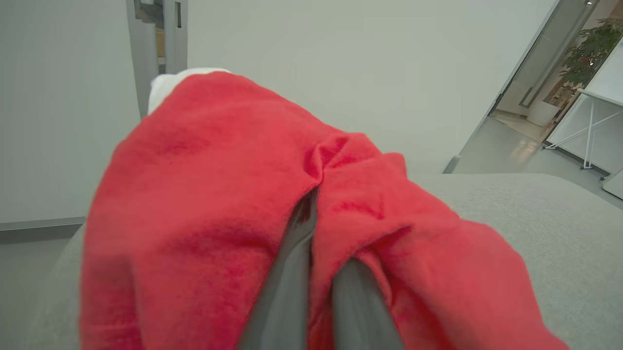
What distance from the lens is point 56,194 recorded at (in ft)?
1.42

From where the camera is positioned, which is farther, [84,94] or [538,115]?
[538,115]

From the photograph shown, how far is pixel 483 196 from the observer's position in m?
0.38

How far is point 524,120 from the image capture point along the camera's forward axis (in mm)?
3717

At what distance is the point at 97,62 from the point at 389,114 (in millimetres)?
625

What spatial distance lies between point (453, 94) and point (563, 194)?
14.87 inches

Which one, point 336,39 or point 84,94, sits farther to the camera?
point 336,39

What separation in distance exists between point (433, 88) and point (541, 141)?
134.00 inches

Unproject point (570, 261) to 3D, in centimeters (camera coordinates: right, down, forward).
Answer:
(32.2, 10.7, 28.1)

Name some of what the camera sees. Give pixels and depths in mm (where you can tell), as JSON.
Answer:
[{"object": "seat", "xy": [535, 218], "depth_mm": 354}, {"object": "red clothing", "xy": [218, 194]}]

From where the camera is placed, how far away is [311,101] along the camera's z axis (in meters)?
0.54

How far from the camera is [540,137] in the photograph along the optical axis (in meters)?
3.08

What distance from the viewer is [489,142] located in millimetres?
2365

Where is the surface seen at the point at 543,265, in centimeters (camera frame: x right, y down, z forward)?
(26.3, 10.2, 25.9)

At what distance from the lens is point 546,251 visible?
0.933 feet

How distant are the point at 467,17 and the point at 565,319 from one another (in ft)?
2.15

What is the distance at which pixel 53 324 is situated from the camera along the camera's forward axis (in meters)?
0.14

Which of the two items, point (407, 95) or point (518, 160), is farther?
point (518, 160)
